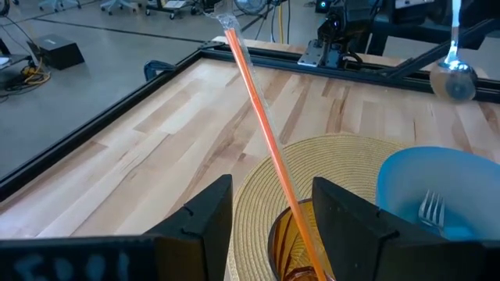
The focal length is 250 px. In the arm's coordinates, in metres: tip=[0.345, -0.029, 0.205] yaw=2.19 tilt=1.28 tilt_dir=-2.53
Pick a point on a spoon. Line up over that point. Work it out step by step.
Spoon: at (452, 72)
Spot straight below the gripper: below the image
Offset right in the image ≈ 0.217 m
Offset up in the image ≈ 0.199 m
Image right, in the arm's axes = (cos(yaw), sin(yaw)) = (cos(2.19), sin(2.19)) = (-0.580, 0.814)
Image up, in the arm's axes = (-sin(yaw), cos(yaw)) = (-0.814, -0.580)
Move = offset right · image right + offset up · image up = 0.217 · (-0.580, 0.814) + 0.199 · (-0.814, -0.580) = (-0.288, 0.061) m
Target = tip + move = (0.345, -0.029) + (-0.288, 0.061) = (0.057, 0.032) m
Length of the move = √((-0.288)² + 0.061²) = 0.294 m
Lined up before moving (within 0.02 m)? 0.294 ≥ 0.02, so no
